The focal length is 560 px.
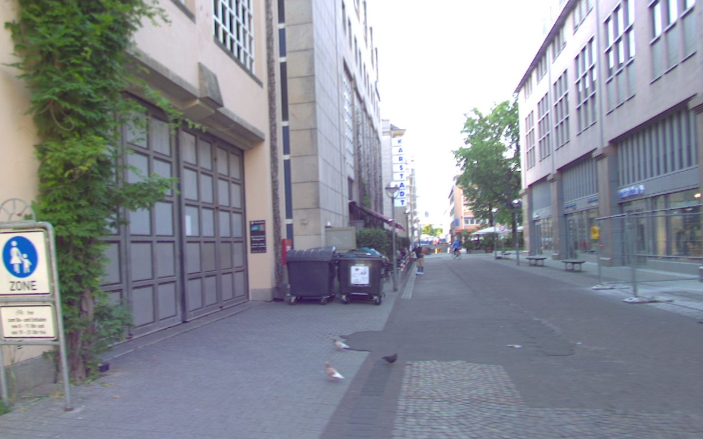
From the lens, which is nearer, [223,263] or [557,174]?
[223,263]

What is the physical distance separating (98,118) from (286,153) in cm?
1144

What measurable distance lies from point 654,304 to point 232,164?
1043 cm

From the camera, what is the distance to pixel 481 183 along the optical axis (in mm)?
63958

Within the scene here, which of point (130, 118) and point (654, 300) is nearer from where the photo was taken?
point (130, 118)

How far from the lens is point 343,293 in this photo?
48.9 feet

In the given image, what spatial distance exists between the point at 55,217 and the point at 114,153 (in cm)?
105

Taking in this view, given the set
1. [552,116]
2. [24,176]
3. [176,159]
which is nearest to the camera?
[24,176]

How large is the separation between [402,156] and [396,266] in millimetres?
42273

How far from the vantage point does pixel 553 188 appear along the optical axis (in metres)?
38.8

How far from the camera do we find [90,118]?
6.18 metres

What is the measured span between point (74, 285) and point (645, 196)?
937 inches

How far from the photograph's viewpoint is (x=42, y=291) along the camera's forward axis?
15.8ft

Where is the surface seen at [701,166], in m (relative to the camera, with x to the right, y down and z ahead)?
(11.06, -1.62, 19.55)

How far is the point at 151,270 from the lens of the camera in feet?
33.1

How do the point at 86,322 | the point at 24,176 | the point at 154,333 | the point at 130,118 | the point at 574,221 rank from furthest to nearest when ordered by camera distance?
the point at 574,221 → the point at 154,333 → the point at 130,118 → the point at 86,322 → the point at 24,176

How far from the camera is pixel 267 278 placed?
51.2 feet

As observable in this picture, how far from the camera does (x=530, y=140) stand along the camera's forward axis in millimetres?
46108

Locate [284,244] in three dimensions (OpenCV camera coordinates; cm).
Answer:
(-195, 70, 1626)

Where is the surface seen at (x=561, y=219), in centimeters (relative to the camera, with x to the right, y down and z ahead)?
(1328, 5, 3790)

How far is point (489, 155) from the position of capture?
63384 millimetres

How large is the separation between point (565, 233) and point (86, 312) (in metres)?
35.6

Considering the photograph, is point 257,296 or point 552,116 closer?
point 257,296
